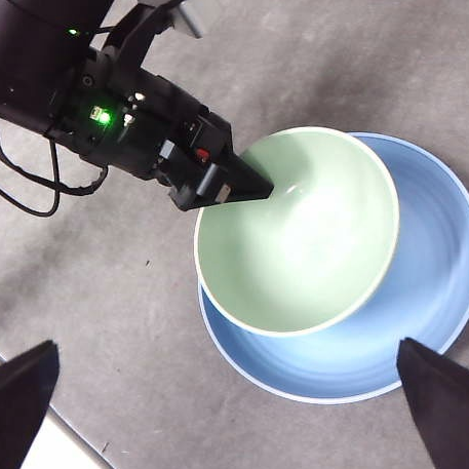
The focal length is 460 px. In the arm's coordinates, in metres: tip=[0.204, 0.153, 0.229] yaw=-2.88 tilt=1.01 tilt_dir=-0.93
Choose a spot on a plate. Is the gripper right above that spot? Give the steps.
Plate: at (436, 306)
Where the gripper would land: (399, 449)
Gap right in the image ≈ 0.039 m
Gap up in the image ≈ 0.081 m
Image right, in the arm's axes = (cos(yaw), sin(yaw)) = (cos(-2.88), sin(-2.88)) = (-0.966, -0.259)
Image up, in the arm's axes = (-sin(yaw), cos(yaw)) = (0.259, -0.966)
Move = gap right · image right + gap up · image up = 0.039 · (-0.966, -0.259) + 0.081 · (0.259, -0.966) = (-0.017, -0.088) m
Target = tip + move = (0.204, 0.153) + (-0.017, -0.088) = (0.187, 0.065) m
Distance to move = √((-0.017)² + (-0.088)²) = 0.090 m
Lined up (within 0.02 m)? 0.090 ≥ 0.02, so no
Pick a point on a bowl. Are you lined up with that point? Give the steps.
Bowl: at (303, 234)
Where the gripper would land: (399, 449)
Gap right in the image ≈ -0.035 m
Gap up in the image ≈ 0.142 m
Image right, in the arm's axes = (cos(yaw), sin(yaw)) = (cos(-2.88), sin(-2.88)) = (-0.966, -0.259)
Image up, in the arm's axes = (-sin(yaw), cos(yaw)) = (0.259, -0.966)
Move = gap right · image right + gap up · image up = -0.035 · (-0.966, -0.259) + 0.142 · (0.259, -0.966) = (0.071, -0.128) m
Target = tip + move = (0.204, 0.153) + (0.071, -0.128) = (0.275, 0.025) m
Distance to move = √(0.071² + (-0.128)²) = 0.146 m
Lined up (within 0.02 m)? 0.146 ≥ 0.02, so no
